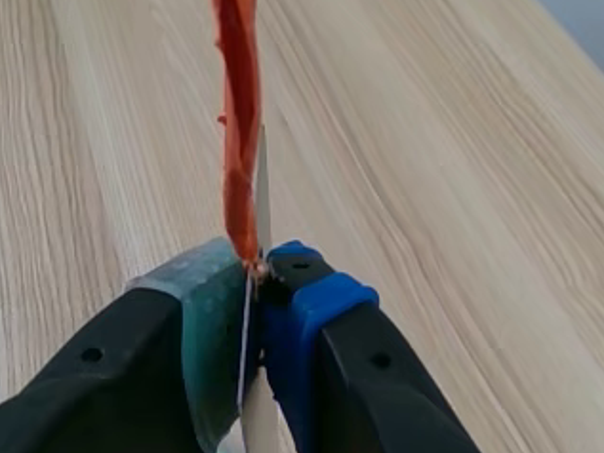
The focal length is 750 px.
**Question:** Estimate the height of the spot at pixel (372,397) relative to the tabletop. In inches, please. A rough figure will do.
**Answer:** Relative to the tabletop, the height of the spot at pixel (372,397) is 12 inches.

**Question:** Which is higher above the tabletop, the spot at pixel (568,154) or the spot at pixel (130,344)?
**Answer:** Of the spot at pixel (568,154) and the spot at pixel (130,344), the spot at pixel (130,344) is higher.

